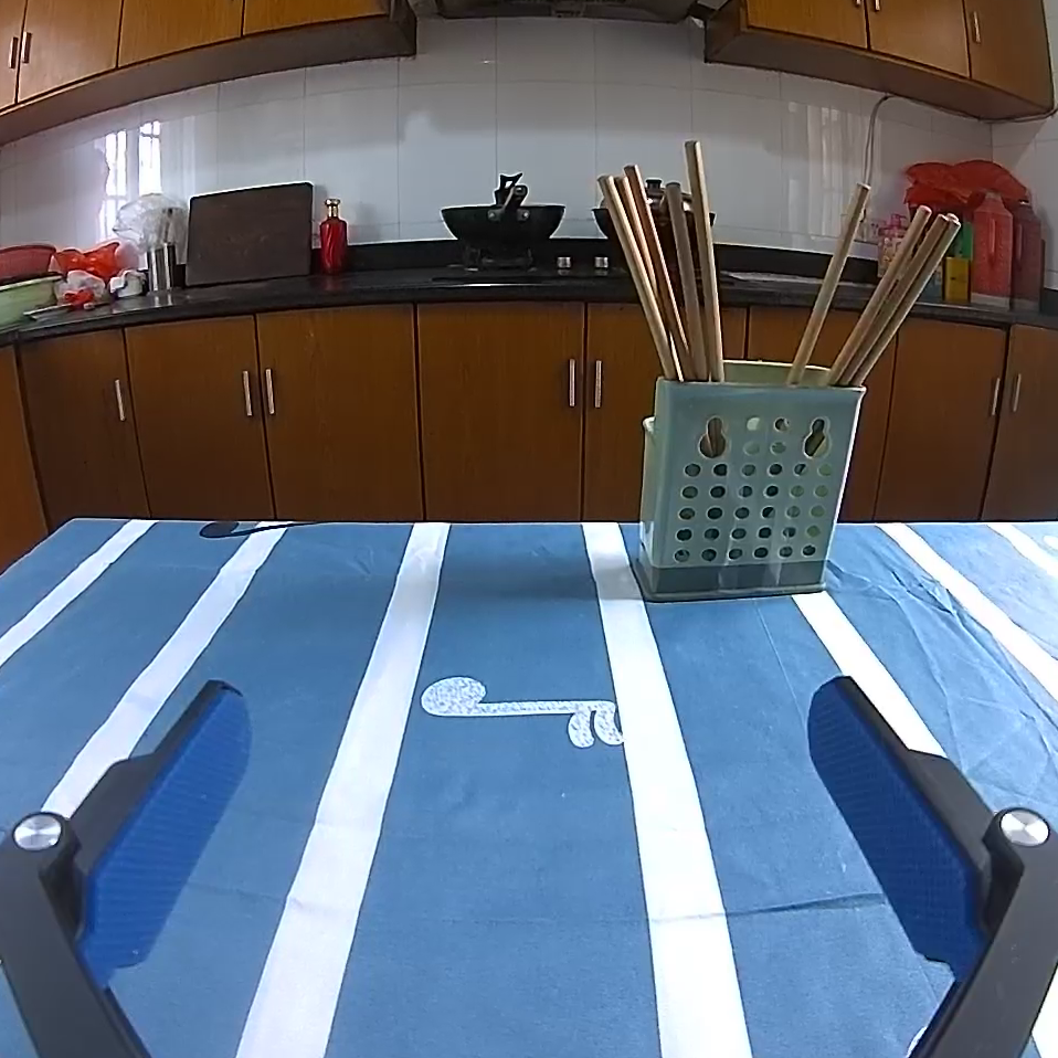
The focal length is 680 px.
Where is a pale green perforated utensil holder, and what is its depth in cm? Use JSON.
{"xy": [746, 461], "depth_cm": 40.0}
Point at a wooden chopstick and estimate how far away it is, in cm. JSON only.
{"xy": [715, 356], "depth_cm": 36.9}
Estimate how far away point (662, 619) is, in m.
0.41
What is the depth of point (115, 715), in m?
0.30
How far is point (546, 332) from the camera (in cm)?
149.7
